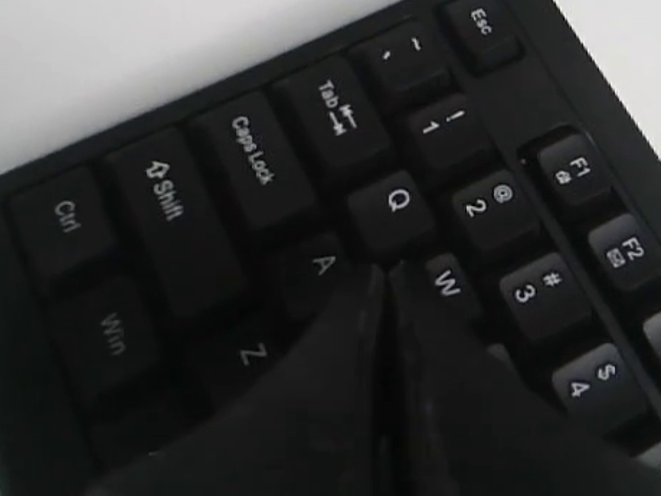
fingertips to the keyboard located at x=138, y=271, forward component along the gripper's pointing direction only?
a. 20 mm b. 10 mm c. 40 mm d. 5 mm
a
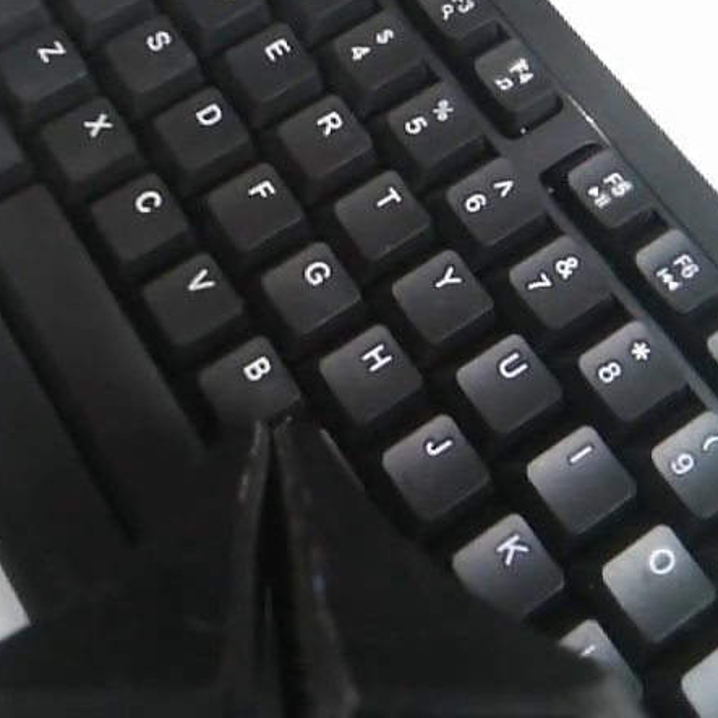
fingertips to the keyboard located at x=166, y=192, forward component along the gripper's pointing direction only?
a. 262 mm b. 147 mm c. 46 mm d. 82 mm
c
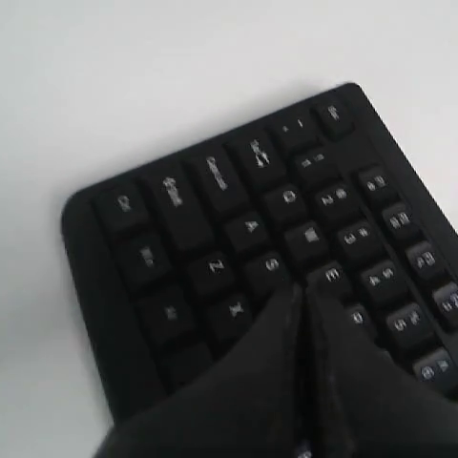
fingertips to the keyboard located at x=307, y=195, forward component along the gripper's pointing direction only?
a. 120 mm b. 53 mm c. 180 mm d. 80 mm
d
